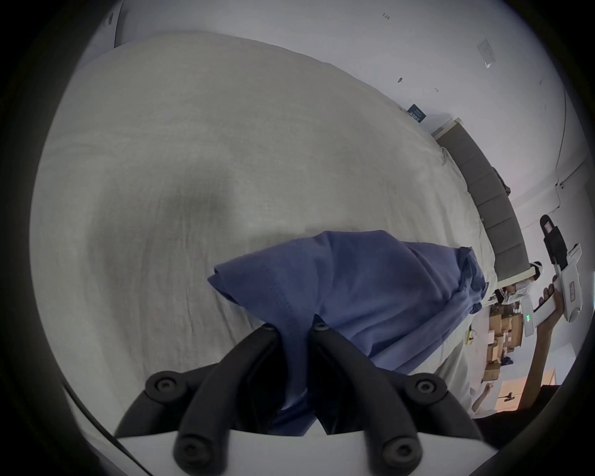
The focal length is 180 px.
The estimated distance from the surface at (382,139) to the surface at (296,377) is 42.1 cm.
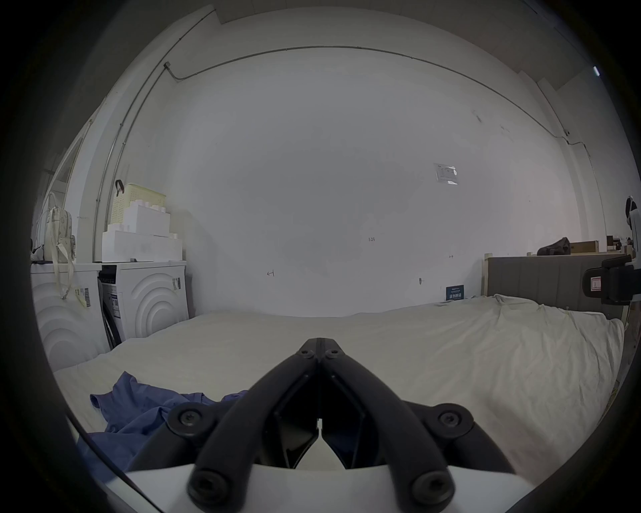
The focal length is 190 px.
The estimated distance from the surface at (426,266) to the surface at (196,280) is 163.0 cm.
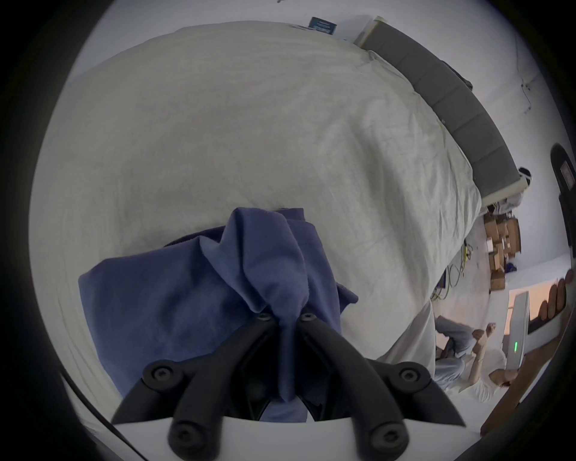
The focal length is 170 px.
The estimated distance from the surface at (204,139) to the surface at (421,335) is 51.7 cm.
